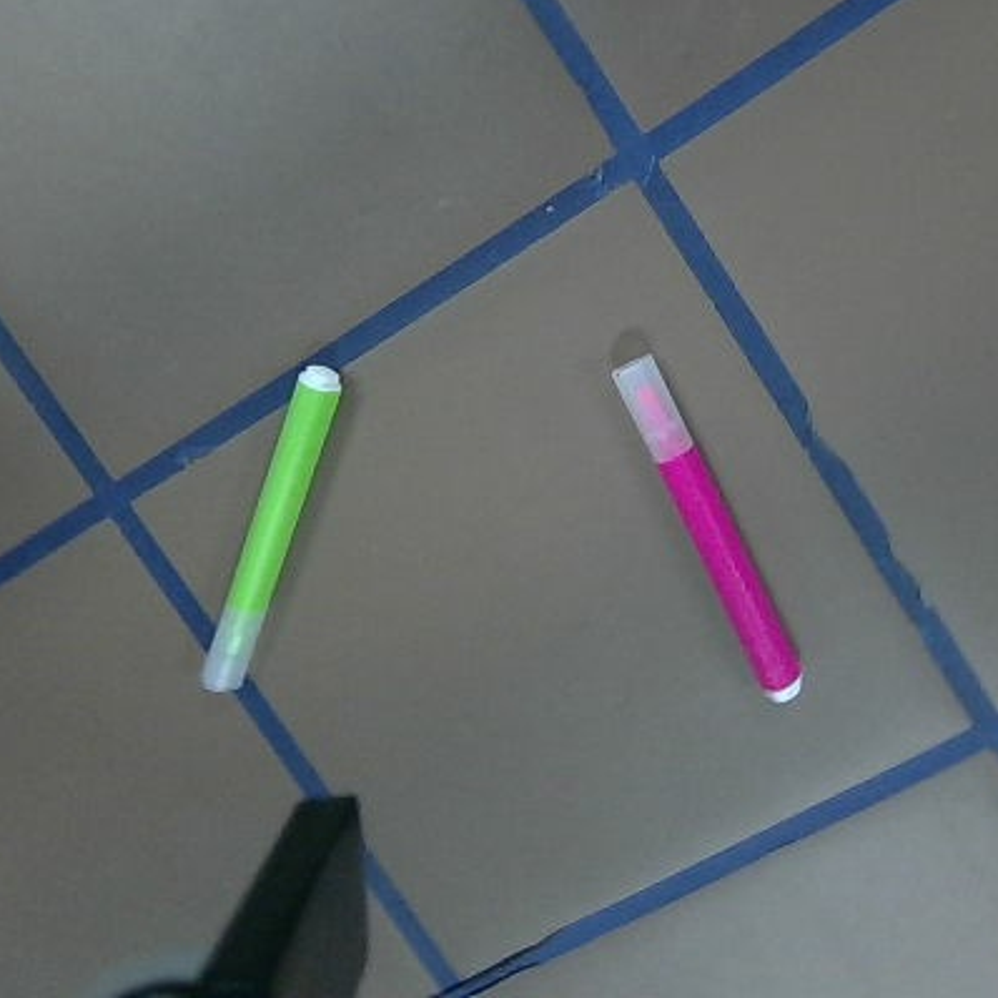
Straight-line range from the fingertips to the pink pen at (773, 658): 26.0cm.
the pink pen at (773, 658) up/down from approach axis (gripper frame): 5.9cm down.
